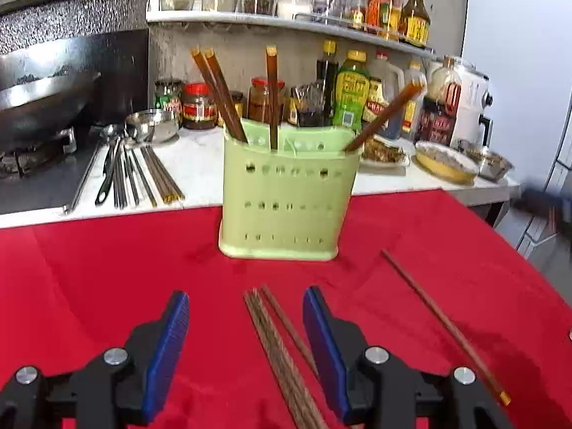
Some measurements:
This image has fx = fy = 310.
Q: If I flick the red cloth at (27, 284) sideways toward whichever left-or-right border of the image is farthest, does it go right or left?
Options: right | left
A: right
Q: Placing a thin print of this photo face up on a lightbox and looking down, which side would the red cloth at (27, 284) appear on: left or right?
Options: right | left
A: left
